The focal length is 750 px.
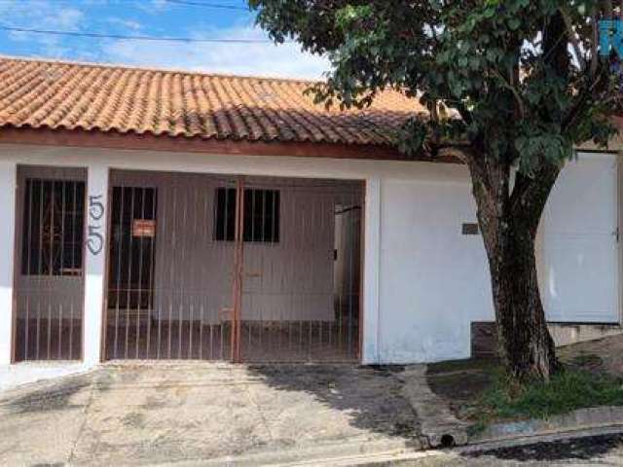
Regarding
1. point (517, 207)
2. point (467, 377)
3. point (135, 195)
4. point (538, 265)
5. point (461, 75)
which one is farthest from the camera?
point (135, 195)

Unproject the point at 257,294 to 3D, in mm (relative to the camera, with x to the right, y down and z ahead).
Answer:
(-920, 1036, 12766)

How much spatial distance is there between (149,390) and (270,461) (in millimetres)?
2427

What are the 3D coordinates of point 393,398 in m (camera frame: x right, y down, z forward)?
(0.86, 1.73, 7.84)

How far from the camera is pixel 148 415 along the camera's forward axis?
720cm

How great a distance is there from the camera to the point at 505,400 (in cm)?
709

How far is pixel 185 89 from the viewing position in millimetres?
12523

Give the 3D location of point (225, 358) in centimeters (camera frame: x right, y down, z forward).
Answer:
(-113, 163, 980)

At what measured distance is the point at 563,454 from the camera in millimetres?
6125

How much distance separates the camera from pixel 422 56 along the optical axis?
6504 millimetres

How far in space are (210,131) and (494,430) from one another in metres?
4.58

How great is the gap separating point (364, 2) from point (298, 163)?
9.59 ft

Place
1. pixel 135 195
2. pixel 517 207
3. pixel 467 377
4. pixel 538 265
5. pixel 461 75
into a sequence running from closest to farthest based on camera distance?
pixel 461 75 → pixel 517 207 → pixel 467 377 → pixel 538 265 → pixel 135 195

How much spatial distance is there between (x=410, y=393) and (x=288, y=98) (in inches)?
237

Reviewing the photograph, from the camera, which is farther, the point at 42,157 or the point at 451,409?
the point at 42,157

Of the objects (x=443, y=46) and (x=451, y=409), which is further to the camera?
(x=451, y=409)

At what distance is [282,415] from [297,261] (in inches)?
227

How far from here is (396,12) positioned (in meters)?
6.57

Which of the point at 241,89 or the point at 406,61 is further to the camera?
the point at 241,89

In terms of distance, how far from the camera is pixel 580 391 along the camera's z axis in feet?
23.5

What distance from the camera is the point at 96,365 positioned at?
8.91 m

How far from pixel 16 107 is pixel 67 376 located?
10.9 ft

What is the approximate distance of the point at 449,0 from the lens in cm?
645
